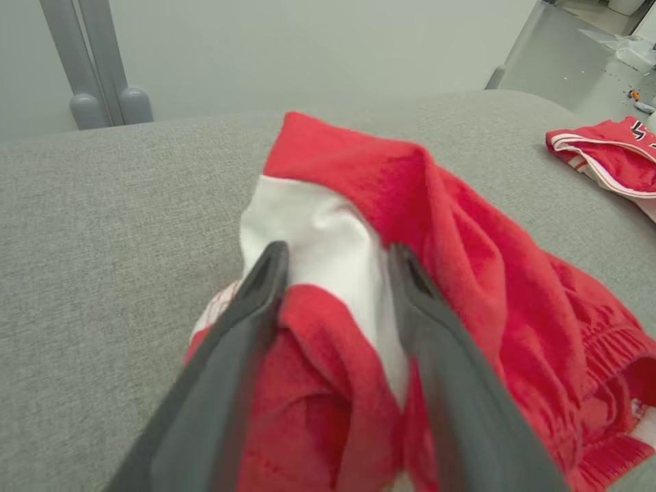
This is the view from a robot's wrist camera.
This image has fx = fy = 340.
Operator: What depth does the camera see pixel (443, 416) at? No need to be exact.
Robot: 6 cm
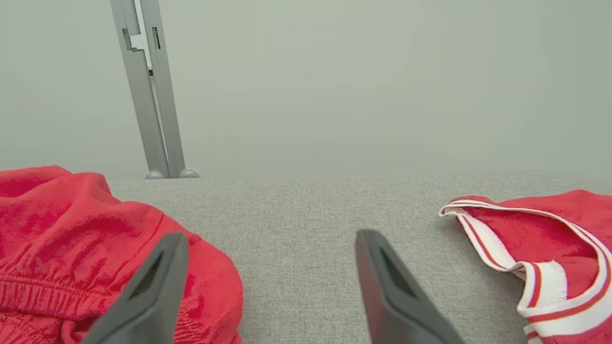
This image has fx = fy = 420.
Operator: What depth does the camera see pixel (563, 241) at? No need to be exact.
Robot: 30 cm
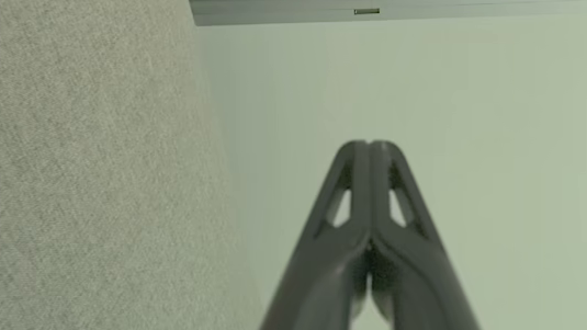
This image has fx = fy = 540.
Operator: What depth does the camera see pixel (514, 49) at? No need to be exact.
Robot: 71 cm
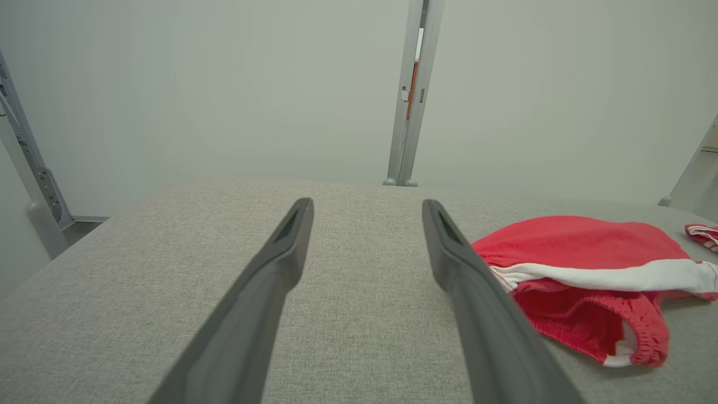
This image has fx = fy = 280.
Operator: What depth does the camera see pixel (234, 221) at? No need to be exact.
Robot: 35 cm
